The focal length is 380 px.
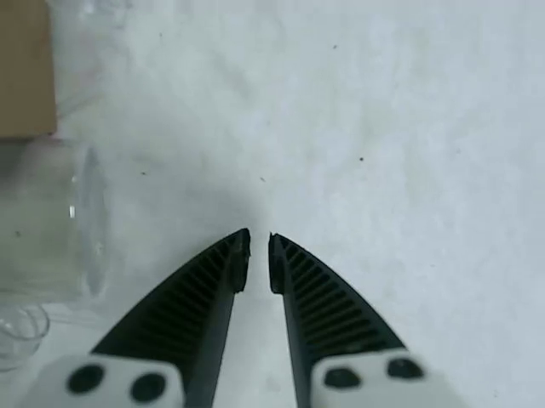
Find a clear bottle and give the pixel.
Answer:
(51,221)

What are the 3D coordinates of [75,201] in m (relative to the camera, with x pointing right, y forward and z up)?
(-0.064, 0.120, 0.001)

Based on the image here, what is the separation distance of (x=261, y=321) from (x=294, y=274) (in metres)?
0.039

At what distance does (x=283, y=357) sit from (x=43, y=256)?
89 millimetres

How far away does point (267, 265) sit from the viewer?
0.448ft

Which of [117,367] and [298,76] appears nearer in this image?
[117,367]

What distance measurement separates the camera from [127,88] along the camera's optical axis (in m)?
0.120

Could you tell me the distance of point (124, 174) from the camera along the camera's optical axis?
12.4cm

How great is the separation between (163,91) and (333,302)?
8.2cm

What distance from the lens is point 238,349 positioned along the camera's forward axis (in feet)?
0.461

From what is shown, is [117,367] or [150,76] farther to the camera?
[150,76]

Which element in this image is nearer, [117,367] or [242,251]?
[117,367]

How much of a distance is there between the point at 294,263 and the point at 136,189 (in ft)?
0.185

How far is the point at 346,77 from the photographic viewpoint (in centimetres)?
13.0

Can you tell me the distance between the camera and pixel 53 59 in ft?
0.375

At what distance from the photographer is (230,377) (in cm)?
14.2

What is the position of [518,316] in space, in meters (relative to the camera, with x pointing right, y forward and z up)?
(0.098, 0.159, -0.046)

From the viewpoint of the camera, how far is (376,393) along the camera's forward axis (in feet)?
0.232
